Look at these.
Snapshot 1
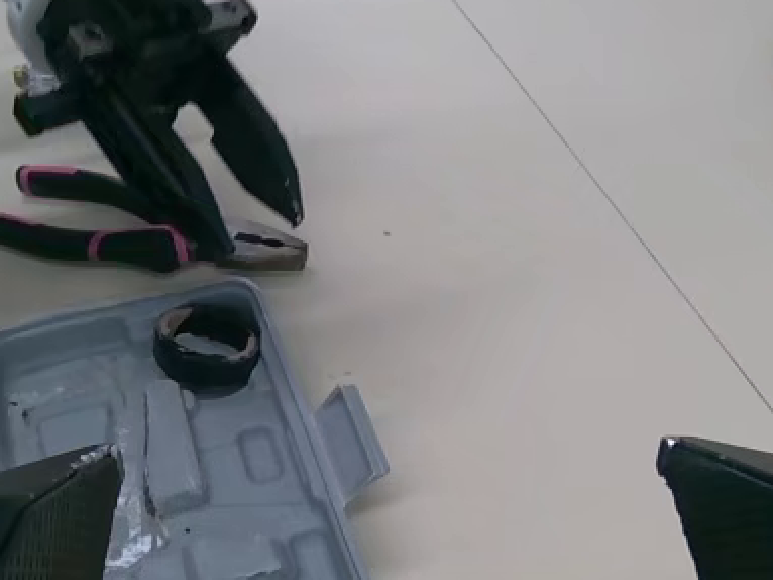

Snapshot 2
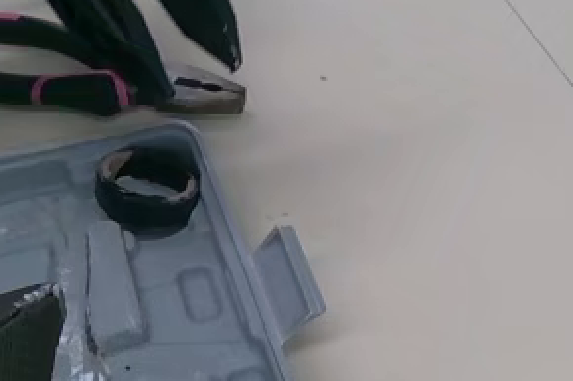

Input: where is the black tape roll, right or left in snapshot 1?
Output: Left.
